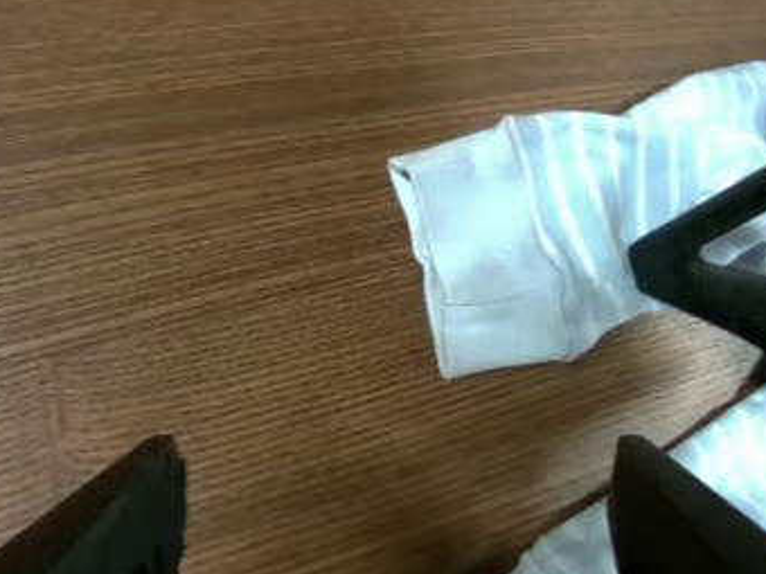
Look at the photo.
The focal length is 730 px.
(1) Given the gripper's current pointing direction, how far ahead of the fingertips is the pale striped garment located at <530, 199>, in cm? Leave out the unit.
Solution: 12.3
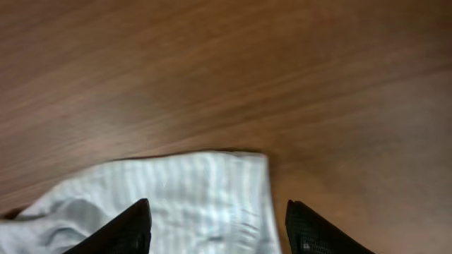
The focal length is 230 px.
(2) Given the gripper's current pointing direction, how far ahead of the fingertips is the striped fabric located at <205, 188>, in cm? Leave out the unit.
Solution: 7.7
